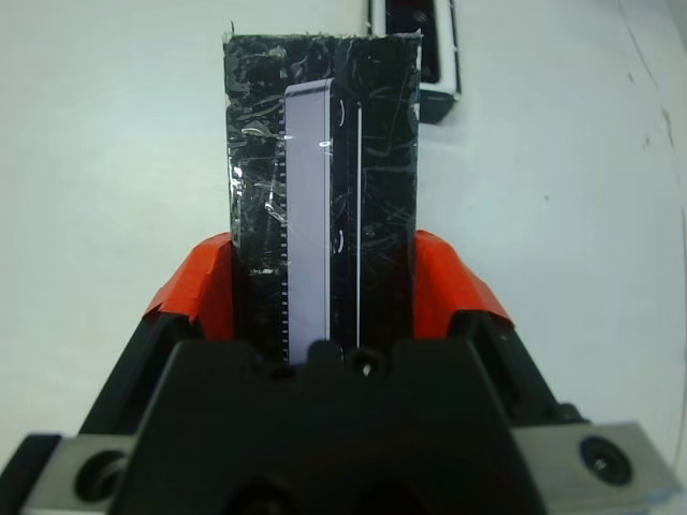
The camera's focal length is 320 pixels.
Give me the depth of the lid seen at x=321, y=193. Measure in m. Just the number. 0.109
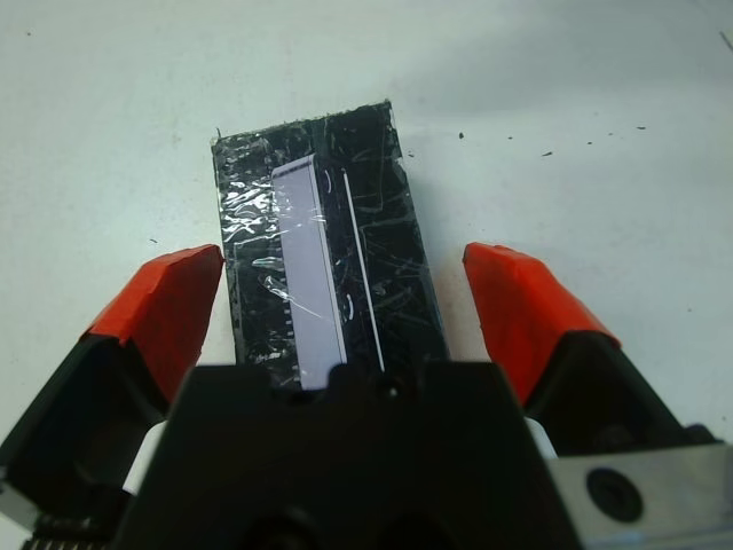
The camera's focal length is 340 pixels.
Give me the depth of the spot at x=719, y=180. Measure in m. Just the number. 0.119
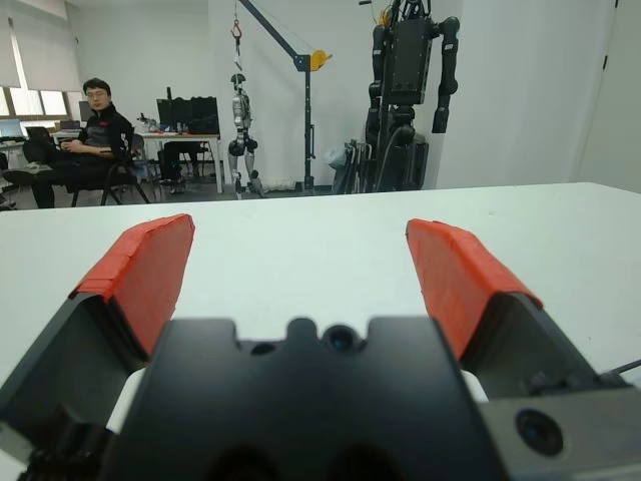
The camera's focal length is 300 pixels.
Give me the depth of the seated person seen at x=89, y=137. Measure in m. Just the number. 2.262
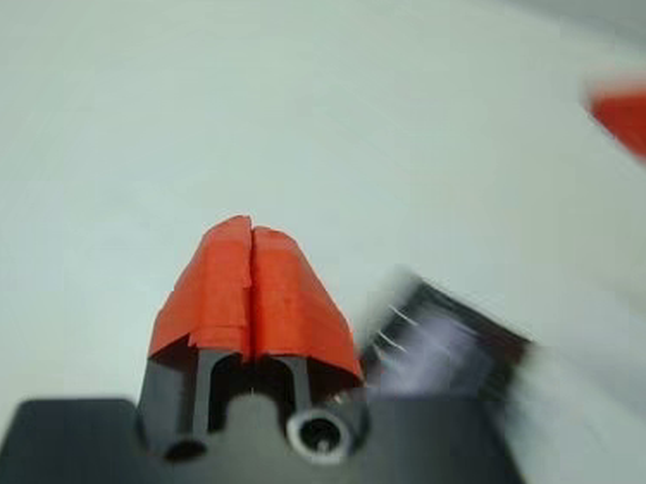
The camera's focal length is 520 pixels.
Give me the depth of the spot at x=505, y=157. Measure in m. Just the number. 0.389
